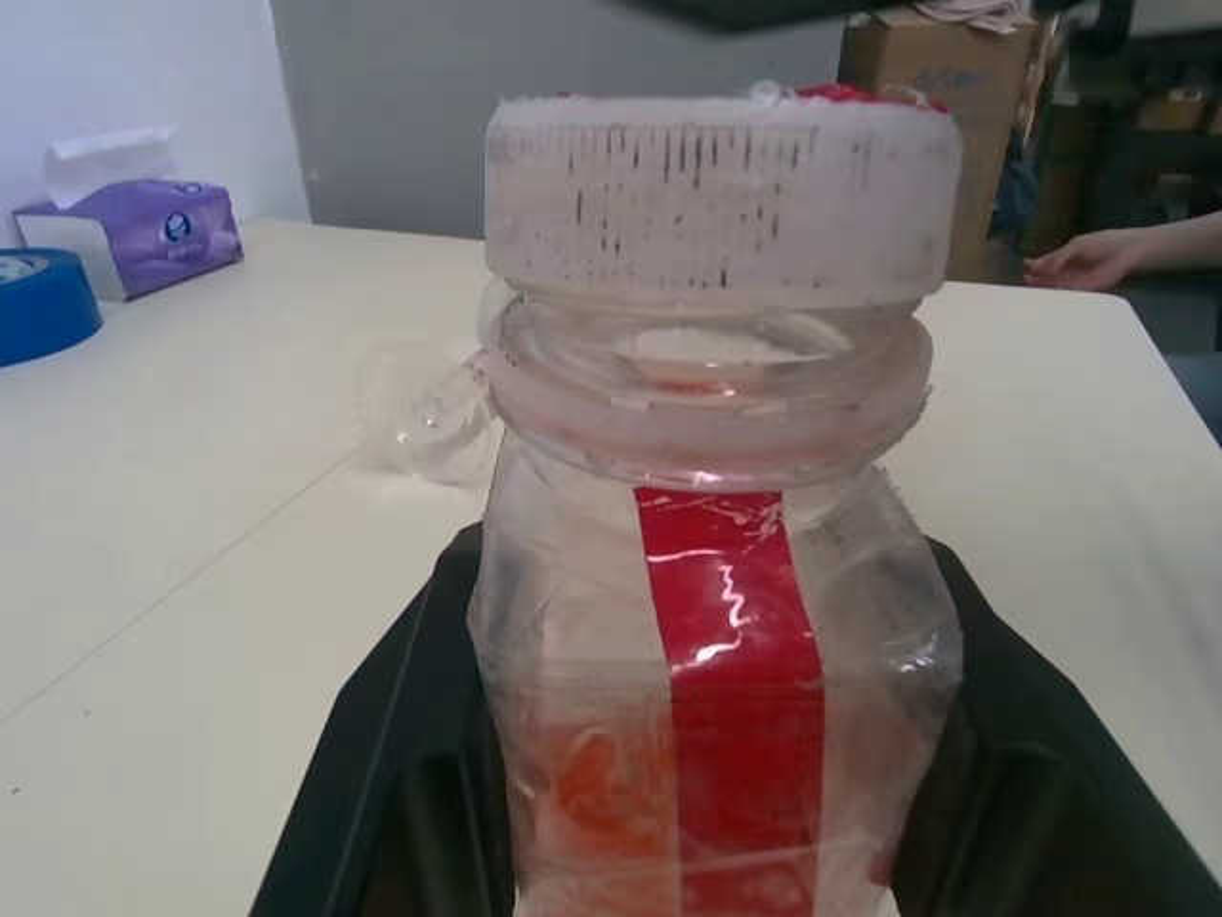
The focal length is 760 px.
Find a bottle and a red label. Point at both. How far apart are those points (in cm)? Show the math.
Bottle: at (652, 488), depth ≈ 6.4 cm
Red label: at (739, 644), depth ≈ 5.8 cm
Gap across the image ≈ 1.3 cm
Depth gap = 6.4 − 5.8 = 0.6 cm
Total distance = √(gap across the image² + depth gap²) = √(1.3² + 0.6²) = 1.4 cm
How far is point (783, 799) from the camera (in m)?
0.061
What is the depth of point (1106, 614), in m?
0.253
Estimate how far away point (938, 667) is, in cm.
6.1
